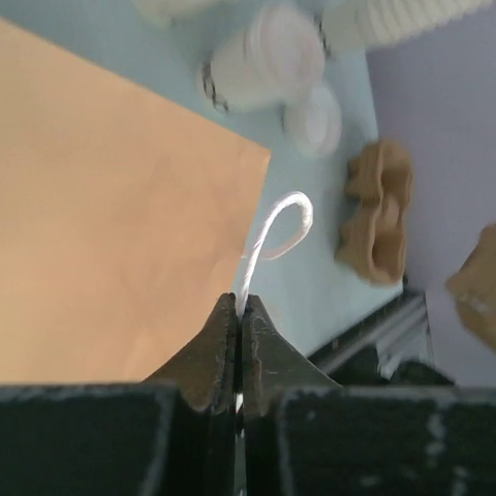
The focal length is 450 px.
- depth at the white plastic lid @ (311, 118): 58.3 centimeters
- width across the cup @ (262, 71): 8.2 centimeters
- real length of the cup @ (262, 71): 13.6 centimeters
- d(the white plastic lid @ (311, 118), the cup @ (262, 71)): 18.8 centimeters
